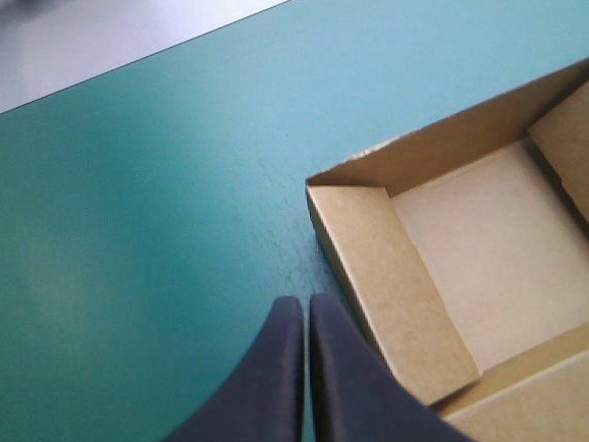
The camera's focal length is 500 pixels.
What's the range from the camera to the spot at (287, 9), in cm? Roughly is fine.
59 cm.

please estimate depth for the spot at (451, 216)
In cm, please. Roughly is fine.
47 cm.

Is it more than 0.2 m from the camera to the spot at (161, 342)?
Yes.

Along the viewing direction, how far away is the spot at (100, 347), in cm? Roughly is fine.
47 cm.

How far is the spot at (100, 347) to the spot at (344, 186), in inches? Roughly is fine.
11 in.

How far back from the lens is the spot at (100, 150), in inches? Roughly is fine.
22 in.

